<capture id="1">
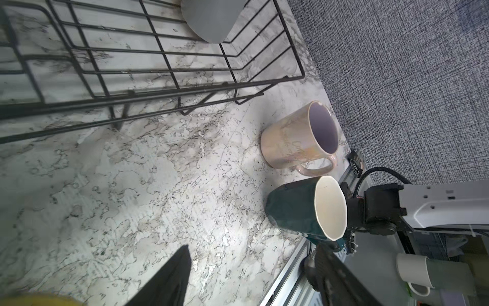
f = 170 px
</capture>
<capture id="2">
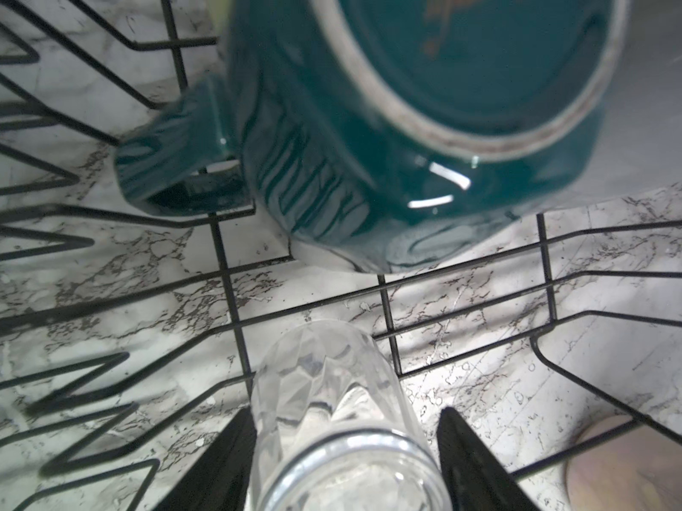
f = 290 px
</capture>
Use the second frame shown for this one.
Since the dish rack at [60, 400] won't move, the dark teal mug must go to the left in the image to meet it.
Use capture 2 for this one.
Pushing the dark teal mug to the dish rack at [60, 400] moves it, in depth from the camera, farther
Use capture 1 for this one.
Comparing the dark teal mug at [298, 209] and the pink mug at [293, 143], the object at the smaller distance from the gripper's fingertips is the dark teal mug.
